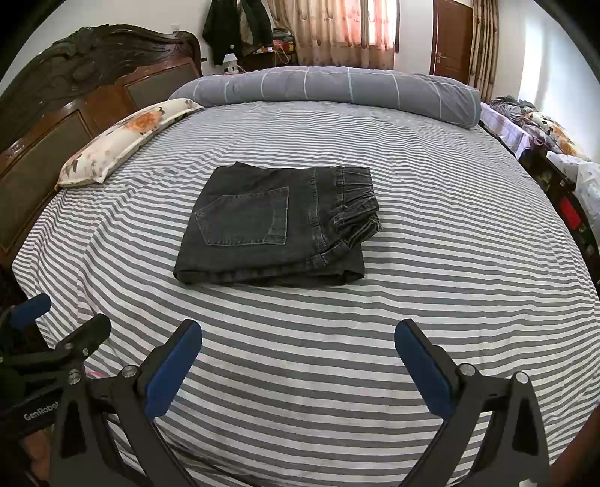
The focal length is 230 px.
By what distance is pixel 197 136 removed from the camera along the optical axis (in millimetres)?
612

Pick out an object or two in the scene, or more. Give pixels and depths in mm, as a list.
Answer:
- grey rolled quilt (330, 90): 778 mm
- pants (276, 229): 294 mm

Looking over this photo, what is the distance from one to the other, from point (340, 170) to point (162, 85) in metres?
1.513

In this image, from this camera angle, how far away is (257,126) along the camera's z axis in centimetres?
61.4

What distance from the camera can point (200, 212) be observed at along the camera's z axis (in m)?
0.327

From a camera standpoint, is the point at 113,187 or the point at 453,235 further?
the point at 113,187

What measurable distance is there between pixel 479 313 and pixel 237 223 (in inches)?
13.90

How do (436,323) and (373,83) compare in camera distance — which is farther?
(373,83)

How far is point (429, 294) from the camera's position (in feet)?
0.824

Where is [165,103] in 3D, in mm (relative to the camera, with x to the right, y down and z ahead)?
(-570, -649, 707)

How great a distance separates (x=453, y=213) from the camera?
34.1 cm

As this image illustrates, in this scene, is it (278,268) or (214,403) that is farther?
(278,268)

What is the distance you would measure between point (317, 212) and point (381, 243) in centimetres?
9.8

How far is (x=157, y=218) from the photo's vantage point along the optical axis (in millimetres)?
360

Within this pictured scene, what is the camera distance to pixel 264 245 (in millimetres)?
281

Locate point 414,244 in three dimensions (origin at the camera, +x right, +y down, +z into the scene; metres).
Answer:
(0.166, -0.013, 0.299)

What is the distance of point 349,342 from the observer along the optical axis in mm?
224

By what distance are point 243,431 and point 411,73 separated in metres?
1.262
